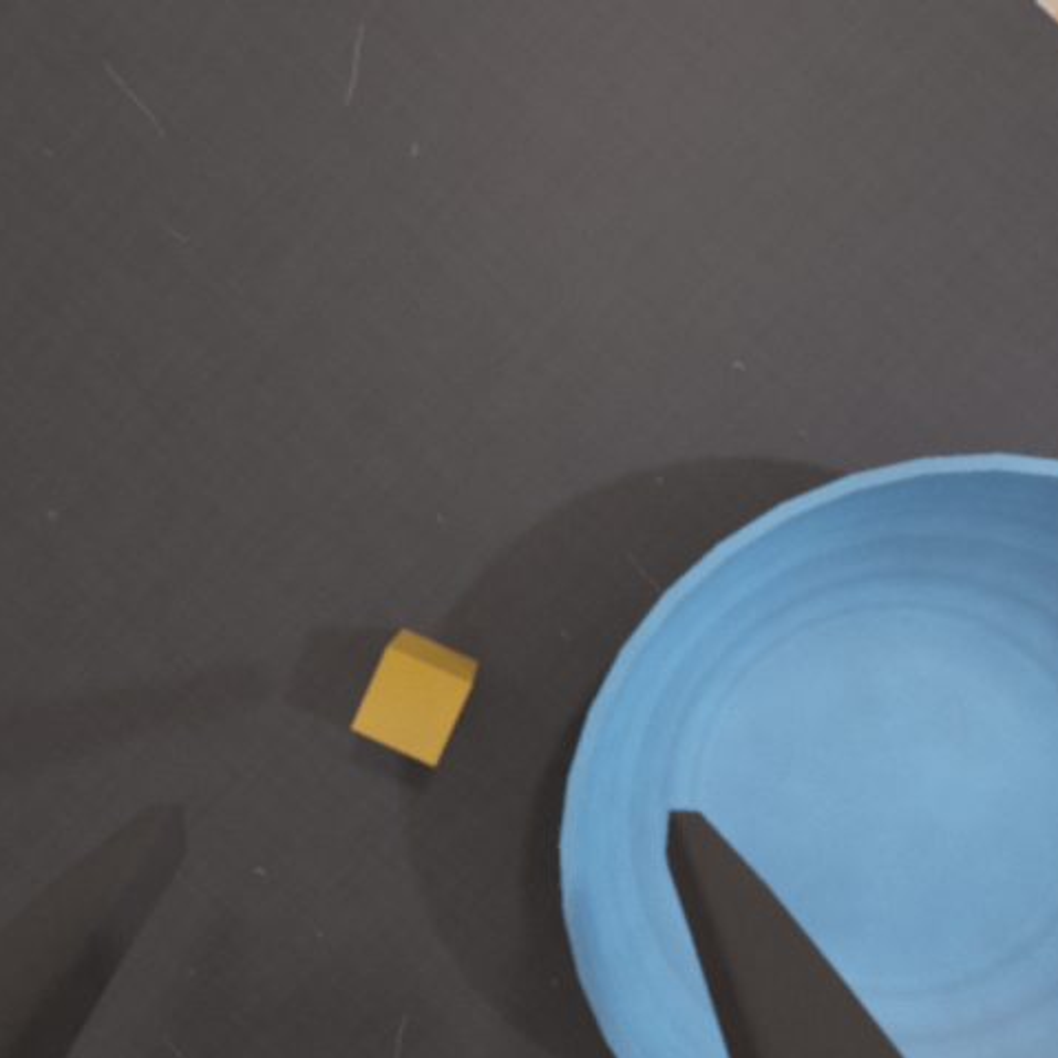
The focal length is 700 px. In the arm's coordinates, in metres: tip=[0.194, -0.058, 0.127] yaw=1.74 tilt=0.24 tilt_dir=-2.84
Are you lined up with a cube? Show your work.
Cube: at (416, 696)
Where the gripper would land: (460, 706)
Error right in the image ≈ -0.010 m
Error up in the image ≈ 0.003 m
Image right, in the arm's axes = (cos(yaw), sin(yaw)) = (cos(1.74), sin(1.74)) = (-0.168, 0.986)
Image up, in the arm's axes = (-sin(yaw), cos(yaw)) = (-0.986, -0.168)
Move = error right · image right + error up · image up = -0.010 · (-0.168, 0.986) + 0.003 · (-0.986, -0.168) = (-0.001, -0.010) m
Target = tip + move = (0.194, -0.058) + (-0.001, -0.010) = (0.193, -0.068) m
Distance to move = √((-0.001)² + (-0.010)²) = 0.010 m
Lined up (within 0.02 m)? 0.010 < 0.02, so yes
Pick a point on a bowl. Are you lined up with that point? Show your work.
Bowl: at (917, 765)
Where the gripper would land: (460, 706)
Error right in the image ≈ 0.111 m
Error up in the image ≈ -0.018 m
Image right, in the arm's axes = (cos(yaw), sin(yaw)) = (cos(1.74), sin(1.74)) = (-0.168, 0.986)
Image up, in the arm's axes = (-sin(yaw), cos(yaw)) = (-0.986, -0.168)
Move = error right · image right + error up · image up = 0.111 · (-0.168, 0.986) + (-0.018) · (-0.986, -0.168) = (-0.001, 0.112) m
Target = tip + move = (0.194, -0.058) + (-0.001, 0.112) = (0.193, 0.054) m
Distance to move = √((-0.001)² + 0.112²) = 0.112 m
Lined up (within 0.02 m)? 0.112 ≥ 0.02, so no
